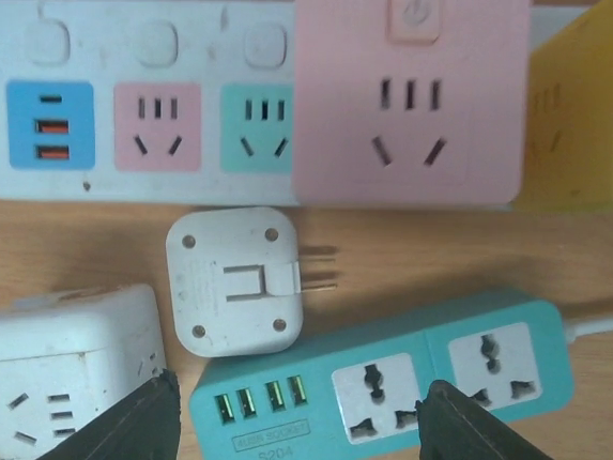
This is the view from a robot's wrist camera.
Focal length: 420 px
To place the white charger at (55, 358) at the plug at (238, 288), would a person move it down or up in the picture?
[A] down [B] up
[B] up

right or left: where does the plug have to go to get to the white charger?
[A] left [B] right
[A] left

